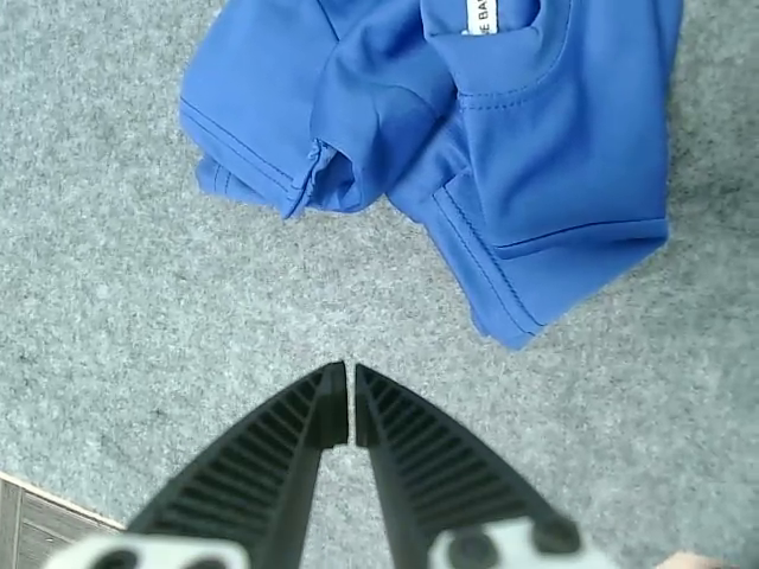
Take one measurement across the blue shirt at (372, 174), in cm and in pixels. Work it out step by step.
Real size ≈ 21.4 cm
Edges: (197, 174), (667, 174)
Size in the image = 667 - 197 = 470 px
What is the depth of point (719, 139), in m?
0.216
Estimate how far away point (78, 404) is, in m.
0.332
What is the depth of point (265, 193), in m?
0.266
